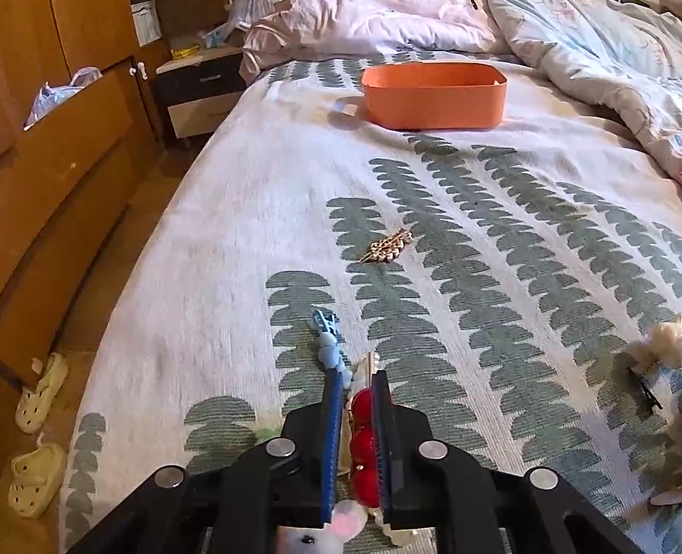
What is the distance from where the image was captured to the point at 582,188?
0.325m

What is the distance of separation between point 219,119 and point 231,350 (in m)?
1.474

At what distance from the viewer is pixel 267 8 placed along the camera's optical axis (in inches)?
39.10

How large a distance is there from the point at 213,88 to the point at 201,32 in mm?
421

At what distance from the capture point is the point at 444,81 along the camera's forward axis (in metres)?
0.505

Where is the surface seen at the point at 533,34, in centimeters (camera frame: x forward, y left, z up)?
(68.8, -49.9, 64.9)

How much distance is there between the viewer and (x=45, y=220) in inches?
24.33

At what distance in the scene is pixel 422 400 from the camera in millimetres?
196

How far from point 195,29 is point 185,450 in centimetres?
184.6

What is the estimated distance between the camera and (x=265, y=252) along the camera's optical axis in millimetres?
286

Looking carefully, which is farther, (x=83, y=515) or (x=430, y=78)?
(x=430, y=78)

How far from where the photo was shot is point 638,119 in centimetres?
38.9

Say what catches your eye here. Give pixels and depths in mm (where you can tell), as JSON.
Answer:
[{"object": "gold brooch", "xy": [387, 249], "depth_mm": 290}, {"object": "red bead string", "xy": [363, 444]}, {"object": "orange bin", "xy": [434, 95], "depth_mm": 401}, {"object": "bed", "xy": [552, 237], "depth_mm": 269}, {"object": "plush toy", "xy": [311, 543], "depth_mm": 117}, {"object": "blue clip", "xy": [328, 339], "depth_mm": 217}]

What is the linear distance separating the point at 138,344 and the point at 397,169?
0.311 metres

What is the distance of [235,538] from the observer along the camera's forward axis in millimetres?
48

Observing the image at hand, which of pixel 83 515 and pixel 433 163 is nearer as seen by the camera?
pixel 83 515

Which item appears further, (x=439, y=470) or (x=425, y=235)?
(x=425, y=235)

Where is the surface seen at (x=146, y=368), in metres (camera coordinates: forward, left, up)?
(0.226, 0.141, -0.065)
